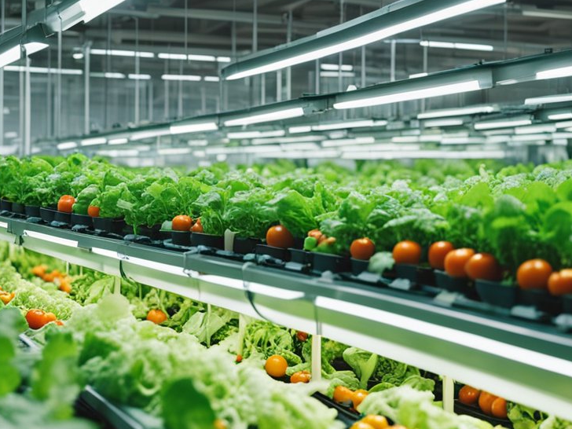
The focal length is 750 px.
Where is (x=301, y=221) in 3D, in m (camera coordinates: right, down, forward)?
(0.07, 0.04, 3.41)

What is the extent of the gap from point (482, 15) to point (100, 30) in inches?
334

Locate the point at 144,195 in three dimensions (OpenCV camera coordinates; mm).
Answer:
(-833, -114, 4327)

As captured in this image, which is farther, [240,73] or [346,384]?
[240,73]

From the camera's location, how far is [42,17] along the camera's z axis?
4898 millimetres

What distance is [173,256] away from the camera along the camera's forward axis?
3.58 metres

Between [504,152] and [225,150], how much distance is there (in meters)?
9.83

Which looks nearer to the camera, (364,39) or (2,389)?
(2,389)

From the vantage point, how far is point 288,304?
2.86 meters

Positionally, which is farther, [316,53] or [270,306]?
[316,53]

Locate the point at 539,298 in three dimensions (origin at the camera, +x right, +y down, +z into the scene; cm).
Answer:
(73, 24, 225)

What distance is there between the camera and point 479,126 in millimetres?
11523

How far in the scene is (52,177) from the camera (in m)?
5.62

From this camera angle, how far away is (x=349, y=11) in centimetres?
1686

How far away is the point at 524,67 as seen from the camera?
5587mm

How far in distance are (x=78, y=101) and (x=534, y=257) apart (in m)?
23.3

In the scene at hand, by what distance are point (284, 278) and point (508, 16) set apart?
15938mm

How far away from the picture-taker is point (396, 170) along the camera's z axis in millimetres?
14068

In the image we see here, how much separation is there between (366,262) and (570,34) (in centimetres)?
1877

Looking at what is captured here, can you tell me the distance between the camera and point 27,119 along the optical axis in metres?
10.9

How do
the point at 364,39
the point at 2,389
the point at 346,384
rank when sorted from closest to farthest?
1. the point at 2,389
2. the point at 346,384
3. the point at 364,39

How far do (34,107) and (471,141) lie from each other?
13.9 m

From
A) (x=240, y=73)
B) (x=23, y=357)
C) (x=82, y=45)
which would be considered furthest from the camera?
(x=82, y=45)
